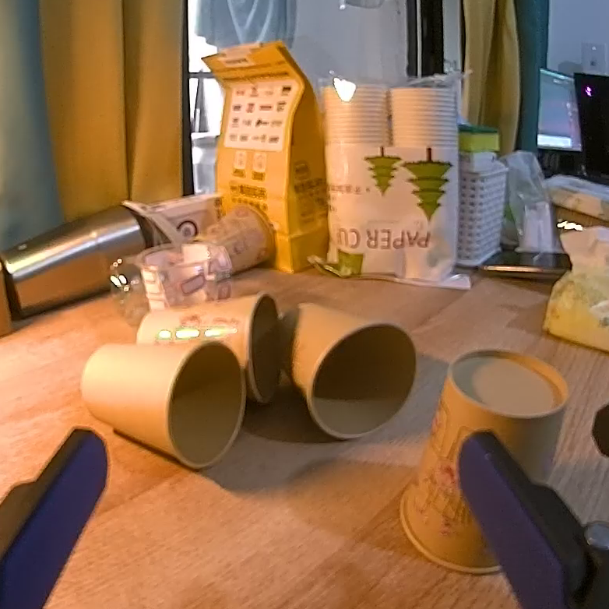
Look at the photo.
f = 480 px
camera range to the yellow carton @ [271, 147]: 0.504 metres
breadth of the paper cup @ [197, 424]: 0.056 metres
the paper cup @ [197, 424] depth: 0.277 metres
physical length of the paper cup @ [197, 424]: 0.093 metres
